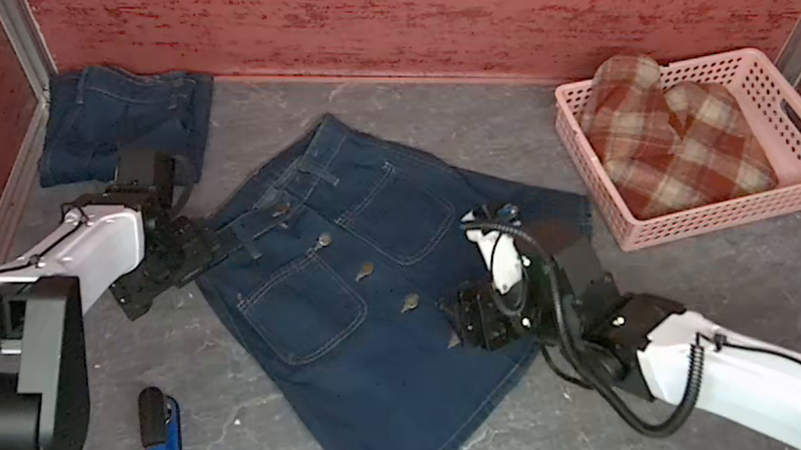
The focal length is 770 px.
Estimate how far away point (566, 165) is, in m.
1.138
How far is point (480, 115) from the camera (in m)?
1.206
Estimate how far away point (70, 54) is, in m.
1.249
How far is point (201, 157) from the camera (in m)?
1.136
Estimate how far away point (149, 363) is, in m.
0.932
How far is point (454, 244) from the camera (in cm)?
103.6
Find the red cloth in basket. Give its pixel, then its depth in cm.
(643, 134), 107.0 cm
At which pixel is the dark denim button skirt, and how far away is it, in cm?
(84, 101), 113.5 cm
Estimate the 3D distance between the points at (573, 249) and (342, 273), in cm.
40.9
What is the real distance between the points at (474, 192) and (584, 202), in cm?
15.0
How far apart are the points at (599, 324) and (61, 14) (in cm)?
92.3
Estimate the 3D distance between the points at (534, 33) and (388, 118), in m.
0.264
